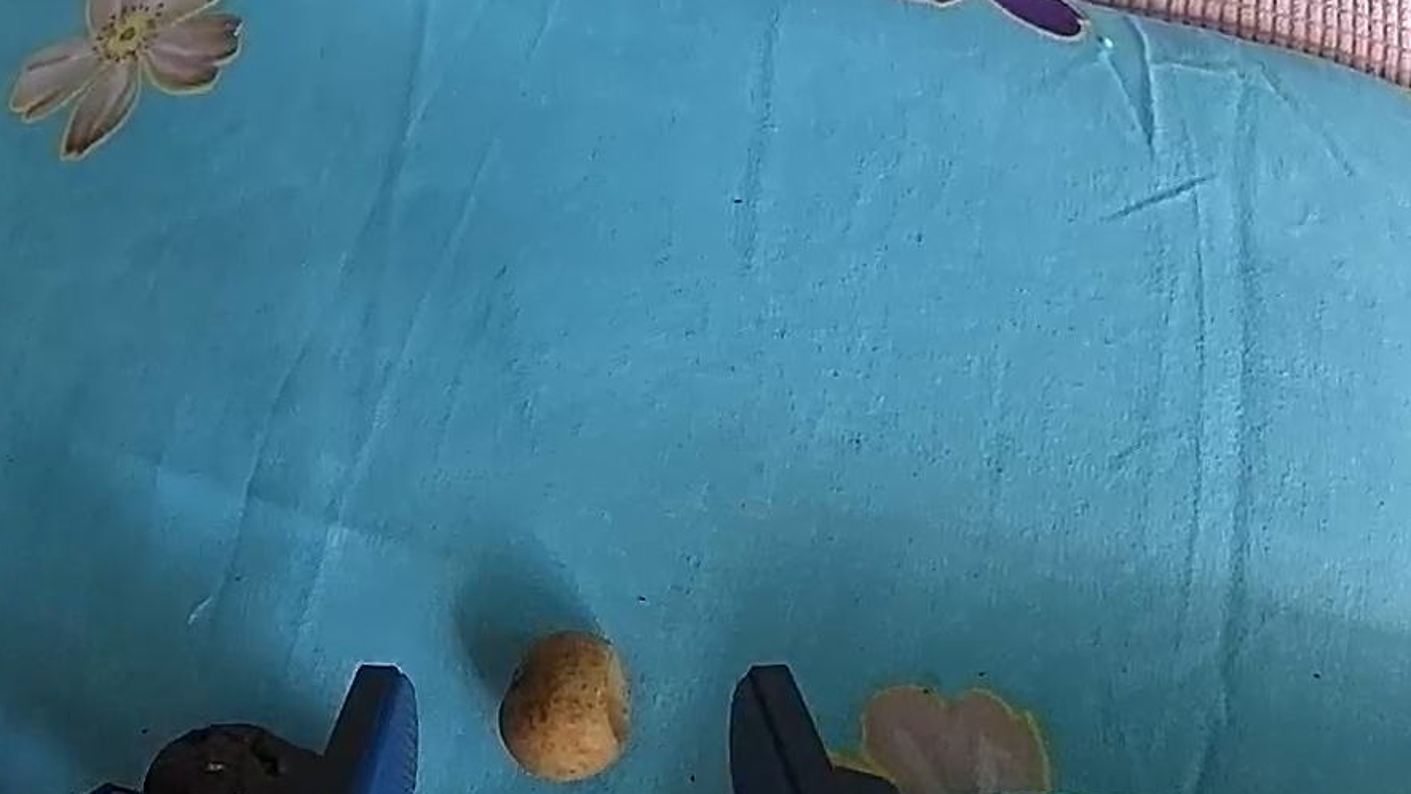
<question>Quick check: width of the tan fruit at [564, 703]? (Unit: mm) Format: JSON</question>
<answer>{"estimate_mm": 23}</answer>
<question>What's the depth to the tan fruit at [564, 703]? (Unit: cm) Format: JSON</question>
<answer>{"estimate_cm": 15.9}</answer>
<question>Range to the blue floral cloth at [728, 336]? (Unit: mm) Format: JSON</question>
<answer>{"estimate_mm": 195}</answer>
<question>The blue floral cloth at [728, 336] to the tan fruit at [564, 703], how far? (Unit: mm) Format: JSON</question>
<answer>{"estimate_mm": 81}</answer>
